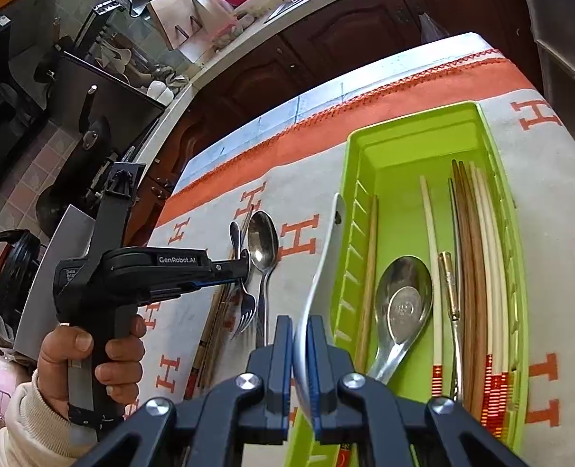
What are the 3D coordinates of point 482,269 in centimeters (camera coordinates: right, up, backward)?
(12.2, -2.1, -15.1)

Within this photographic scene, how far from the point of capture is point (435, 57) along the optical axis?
31.4 cm

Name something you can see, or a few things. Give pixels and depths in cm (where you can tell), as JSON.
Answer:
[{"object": "large steel spoon", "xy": [401, 301], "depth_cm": 17.3}, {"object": "white ceramic spoon", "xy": [320, 263]}, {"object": "kettle", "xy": [7, 263]}, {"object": "green tray", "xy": [396, 135], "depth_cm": 22.5}]

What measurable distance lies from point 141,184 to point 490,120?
27.96 inches

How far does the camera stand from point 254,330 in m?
0.250

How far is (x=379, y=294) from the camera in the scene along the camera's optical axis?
0.606 ft

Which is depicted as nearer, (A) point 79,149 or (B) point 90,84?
(A) point 79,149

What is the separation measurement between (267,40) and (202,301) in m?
0.757

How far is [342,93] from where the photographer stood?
395 mm

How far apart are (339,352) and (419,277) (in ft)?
0.351

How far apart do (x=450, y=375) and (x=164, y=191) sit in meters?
0.741

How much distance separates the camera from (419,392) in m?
0.141

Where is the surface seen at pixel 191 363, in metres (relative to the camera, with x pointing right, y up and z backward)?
(-0.105, -0.139, -0.280)

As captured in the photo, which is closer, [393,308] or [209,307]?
[393,308]

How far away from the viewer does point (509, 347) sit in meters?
0.116

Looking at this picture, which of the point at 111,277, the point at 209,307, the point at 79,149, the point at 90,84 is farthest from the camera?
the point at 90,84

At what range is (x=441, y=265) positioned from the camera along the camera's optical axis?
17.2 cm

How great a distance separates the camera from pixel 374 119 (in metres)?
0.308
